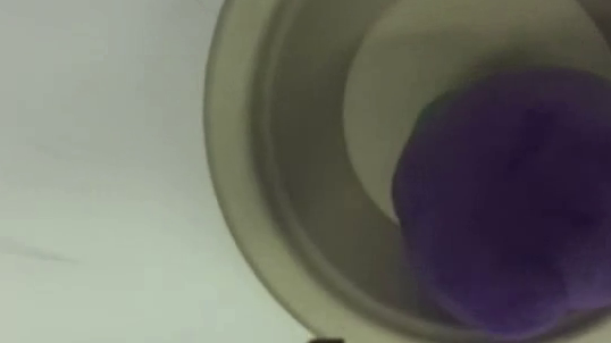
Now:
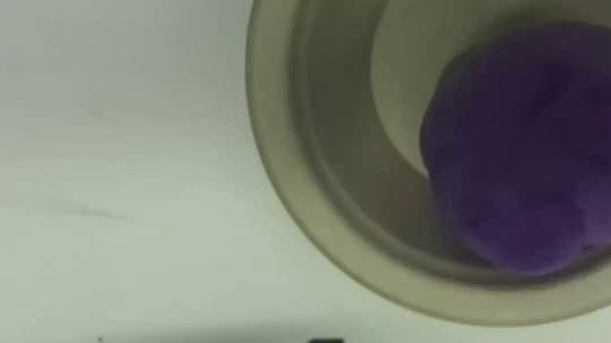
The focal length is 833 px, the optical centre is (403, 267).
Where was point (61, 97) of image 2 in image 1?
[12, 132]
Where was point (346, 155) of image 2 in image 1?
[314, 202]
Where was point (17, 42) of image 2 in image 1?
out of view
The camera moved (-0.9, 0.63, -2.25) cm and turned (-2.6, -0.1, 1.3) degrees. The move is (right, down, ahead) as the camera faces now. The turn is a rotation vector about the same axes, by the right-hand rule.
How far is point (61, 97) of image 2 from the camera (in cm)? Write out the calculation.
In image 1: (12, 132)
Lens distortion: small
Without the rotation = (12, 132) rotated by (2.6, 0.1, -1.3) degrees = (7, 102)
Shift in x = 7 - 61 = -54 px
Pixels from centre = 7 - 403 = -396 px
Depth = (focal length · move right - pixels from centre · move ahead) / shift = (833 · (-0.9) - (-396) · (-2.25)) / (-54) = (-749.7 - 891) / (-54) = -1640.7 / (-54) = 30.4 cm
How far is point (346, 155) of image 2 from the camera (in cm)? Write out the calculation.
In image 1: (314, 202)
Lens distortion: small
Without the rotation = (314, 202) rotated by (2.6, 0.1, -1.3) degrees = (313, 166)
Shift in x = 313 - 346 = -33 px
Pixels from centre = 313 - 403 = -90 px
Depth = (focal length · move right - pixels from centre · move ahead) / shift = (833 · (-0.9) - (-90) · (-2.25)) / (-33) = (-749.7 - 202.5) / (-33) = -952.2 / (-33) = 28.9 cm
